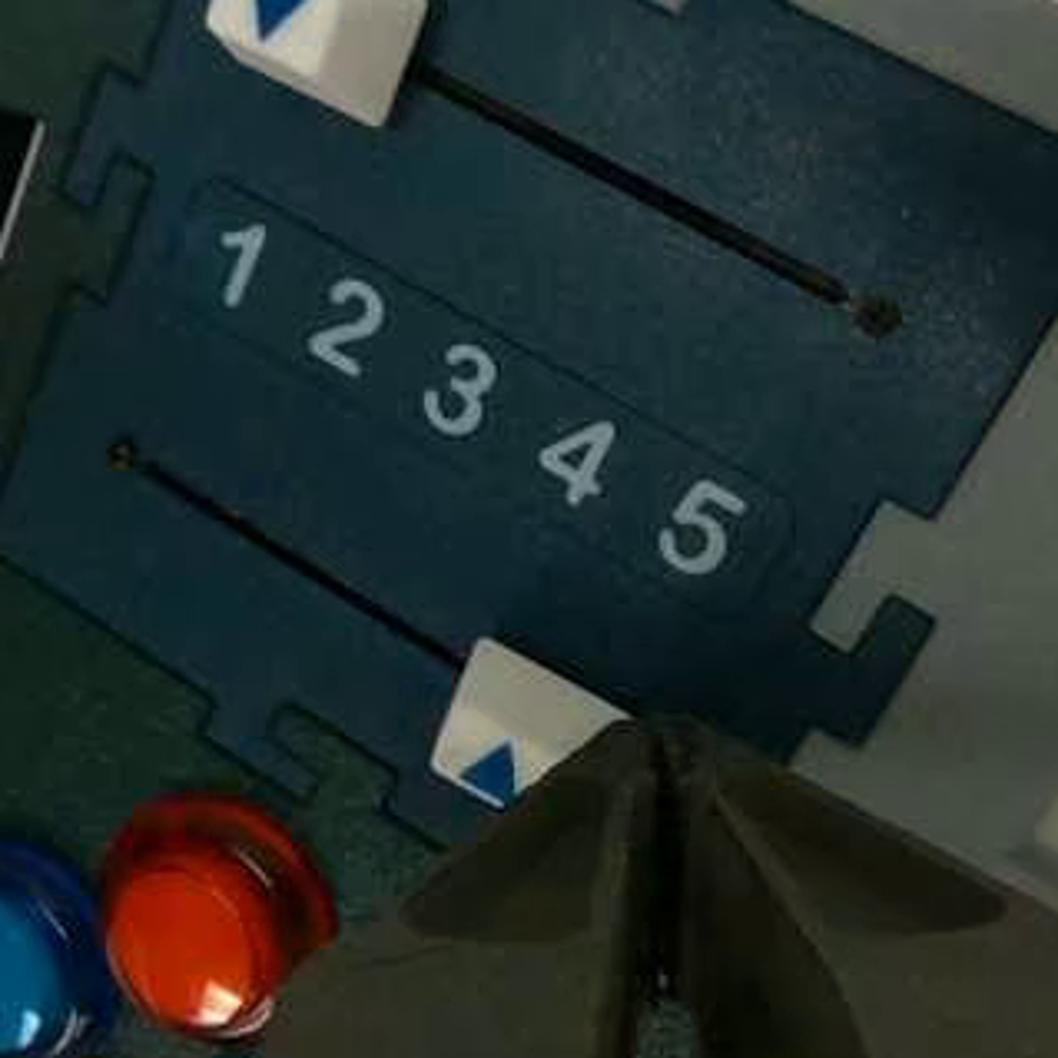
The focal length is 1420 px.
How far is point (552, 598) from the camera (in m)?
0.154
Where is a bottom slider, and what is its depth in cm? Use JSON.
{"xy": [522, 727], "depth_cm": 14.7}
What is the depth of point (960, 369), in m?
0.136
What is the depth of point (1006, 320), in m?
0.134
